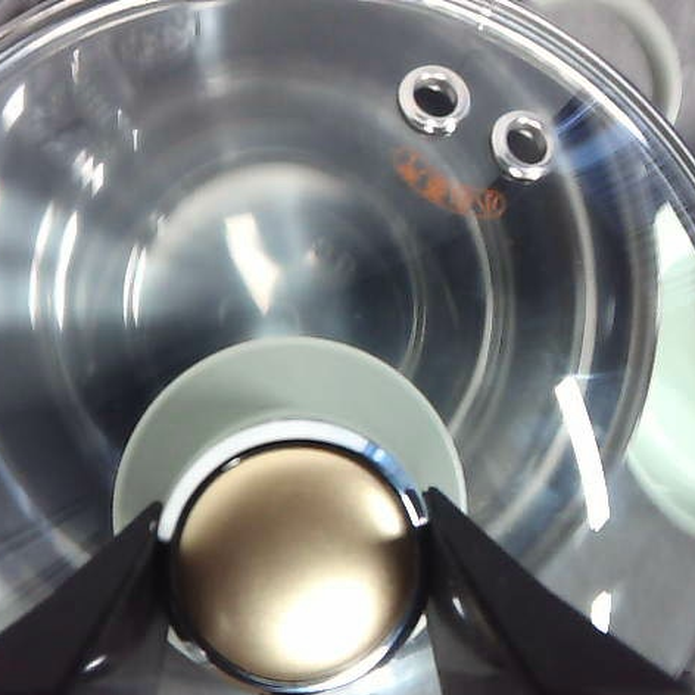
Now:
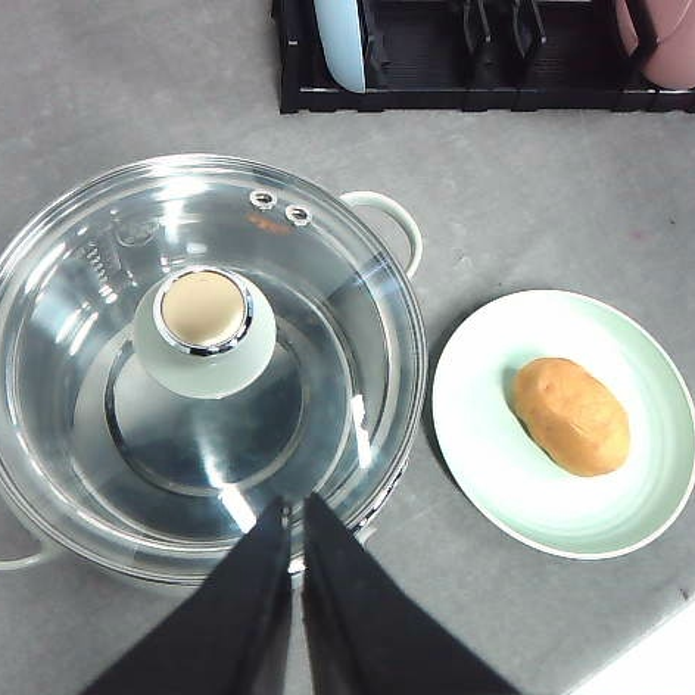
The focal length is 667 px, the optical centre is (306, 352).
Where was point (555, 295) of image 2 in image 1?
out of view
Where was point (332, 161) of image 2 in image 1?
out of view
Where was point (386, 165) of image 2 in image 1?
out of view
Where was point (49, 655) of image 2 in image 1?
hidden
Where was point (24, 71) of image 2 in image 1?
out of view
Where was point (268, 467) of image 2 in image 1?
hidden
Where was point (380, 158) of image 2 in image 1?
out of view
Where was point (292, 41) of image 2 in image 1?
out of view
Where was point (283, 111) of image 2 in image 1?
out of view
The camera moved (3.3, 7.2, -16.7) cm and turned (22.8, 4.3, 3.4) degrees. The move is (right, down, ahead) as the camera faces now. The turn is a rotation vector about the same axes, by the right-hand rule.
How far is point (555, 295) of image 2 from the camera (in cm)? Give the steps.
In image 1: out of view, so can't triangulate
Depth by eye ≈ 53.7 cm
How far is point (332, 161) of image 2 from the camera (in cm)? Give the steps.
In image 1: out of view, so can't triangulate
Depth by eye ≈ 58.5 cm
